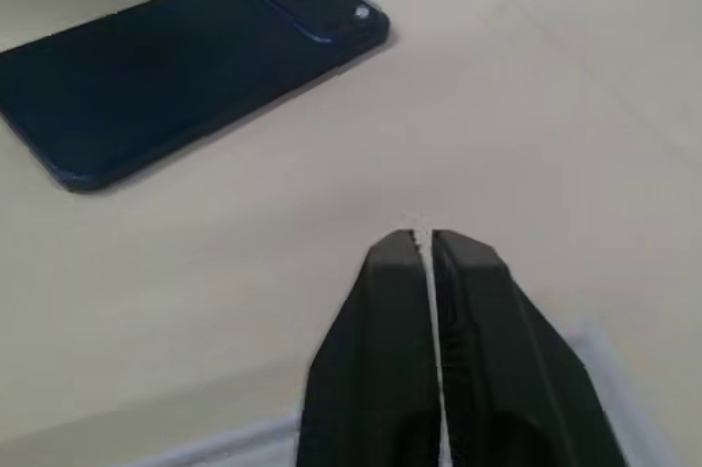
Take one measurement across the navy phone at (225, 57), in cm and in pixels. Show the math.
Actual size ~ 15.0 cm
Edge pixels: (17, 132), (370, 5)
Size in pixels = sqrt((370 - 17)**2 + (132 - 5)**2) = 375 px
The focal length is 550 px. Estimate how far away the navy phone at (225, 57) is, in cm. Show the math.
Distance from the camera = focal length * actual size / size in pixels = 550 * 15.0 / 375 = 22.0 cm
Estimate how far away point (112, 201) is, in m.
0.180
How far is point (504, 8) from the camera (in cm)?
27.6
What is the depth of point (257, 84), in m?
0.212
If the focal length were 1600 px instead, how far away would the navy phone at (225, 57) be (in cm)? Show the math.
Distance from the camera = focal length * actual size / size in pixels = 1600 * 15.0 / 375 = 64.0 cm
